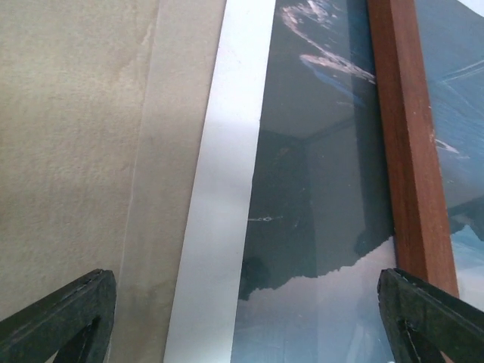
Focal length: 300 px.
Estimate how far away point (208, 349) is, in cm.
10.8
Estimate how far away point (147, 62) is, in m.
0.118
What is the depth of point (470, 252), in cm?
18.0
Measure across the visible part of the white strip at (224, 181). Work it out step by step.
Real size ≈ 2.5 cm
Edge pixels: (195, 177), (251, 186)
Size in pixels = √((251 − 195)² + (186 − 177)²) = 57 px
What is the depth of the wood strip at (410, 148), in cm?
15.3
